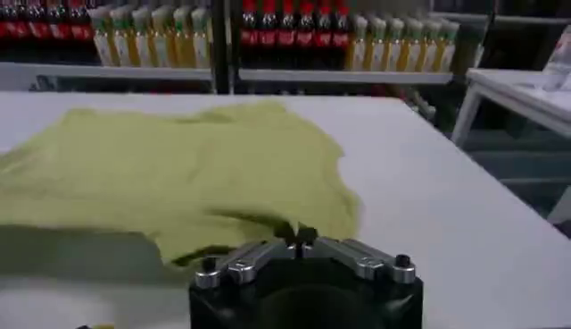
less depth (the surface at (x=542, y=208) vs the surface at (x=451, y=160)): The surface at (x=451, y=160).
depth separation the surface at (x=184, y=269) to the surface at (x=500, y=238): 6.5 centimetres.
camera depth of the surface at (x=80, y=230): 31.2 centimetres.
